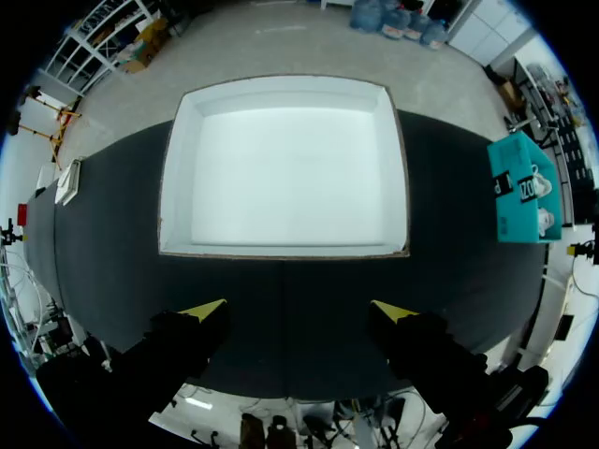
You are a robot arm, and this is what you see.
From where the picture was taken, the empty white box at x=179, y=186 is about 304 mm away.
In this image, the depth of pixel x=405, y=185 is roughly 251 mm.
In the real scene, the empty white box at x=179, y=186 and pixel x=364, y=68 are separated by 501 mm, point to point.
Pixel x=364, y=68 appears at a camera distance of 352 mm.
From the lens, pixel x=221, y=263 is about 351 mm away.
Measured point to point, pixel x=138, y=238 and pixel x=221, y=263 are 241 mm apart.
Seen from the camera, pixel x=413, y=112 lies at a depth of 349 mm.
